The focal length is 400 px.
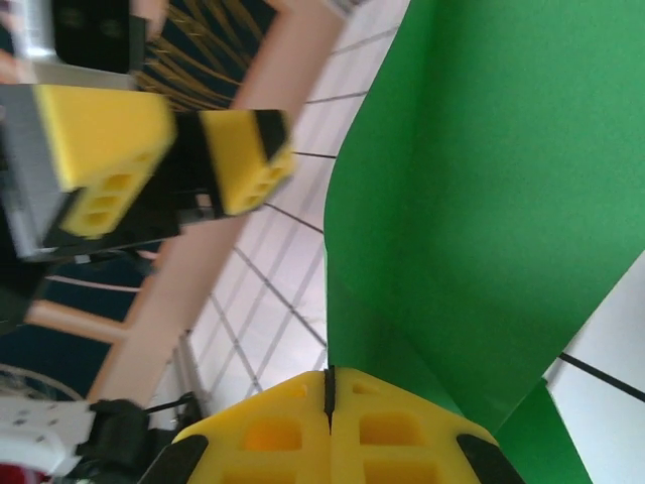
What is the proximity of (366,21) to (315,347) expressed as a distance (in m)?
0.549

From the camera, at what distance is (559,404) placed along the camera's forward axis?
0.695 ft

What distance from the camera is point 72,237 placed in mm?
152

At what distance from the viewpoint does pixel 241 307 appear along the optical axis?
0.617m

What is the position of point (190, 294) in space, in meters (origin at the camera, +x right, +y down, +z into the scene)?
(-0.260, 0.097, 0.789)

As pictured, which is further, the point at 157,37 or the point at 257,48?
the point at 257,48

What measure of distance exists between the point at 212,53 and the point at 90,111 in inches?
26.28

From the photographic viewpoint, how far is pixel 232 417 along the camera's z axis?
0.227ft

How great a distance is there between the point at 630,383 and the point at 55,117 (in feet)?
0.871

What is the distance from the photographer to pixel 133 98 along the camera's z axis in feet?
0.416

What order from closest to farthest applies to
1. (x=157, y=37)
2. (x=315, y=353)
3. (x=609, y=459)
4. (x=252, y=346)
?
(x=609, y=459) → (x=315, y=353) → (x=252, y=346) → (x=157, y=37)

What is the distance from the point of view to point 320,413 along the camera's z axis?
0.070 metres

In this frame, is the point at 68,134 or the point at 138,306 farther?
the point at 138,306

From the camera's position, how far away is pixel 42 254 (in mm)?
157

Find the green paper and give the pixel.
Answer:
[504,182]

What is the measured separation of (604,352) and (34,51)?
31.4 cm

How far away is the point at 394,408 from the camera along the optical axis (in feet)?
0.234

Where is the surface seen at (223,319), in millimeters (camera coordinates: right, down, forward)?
(-164, 121, 661)
